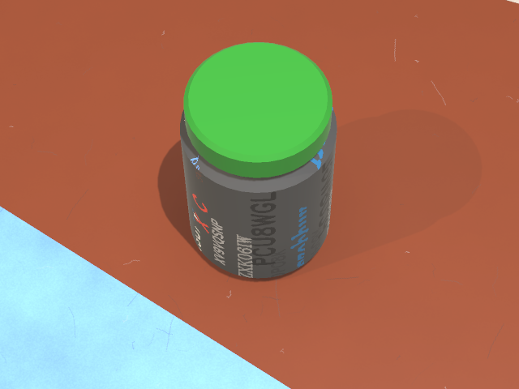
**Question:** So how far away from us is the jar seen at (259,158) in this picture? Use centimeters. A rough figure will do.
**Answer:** 48

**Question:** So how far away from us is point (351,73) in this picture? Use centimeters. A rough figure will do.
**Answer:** 62

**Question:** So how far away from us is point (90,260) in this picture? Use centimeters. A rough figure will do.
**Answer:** 56

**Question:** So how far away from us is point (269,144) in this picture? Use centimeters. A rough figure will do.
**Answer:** 48

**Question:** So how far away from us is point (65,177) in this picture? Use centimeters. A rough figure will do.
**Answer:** 59

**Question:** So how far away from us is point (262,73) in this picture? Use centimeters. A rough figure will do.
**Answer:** 50

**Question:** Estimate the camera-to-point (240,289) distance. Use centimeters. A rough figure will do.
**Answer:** 56

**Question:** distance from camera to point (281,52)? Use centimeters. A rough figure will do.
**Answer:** 50

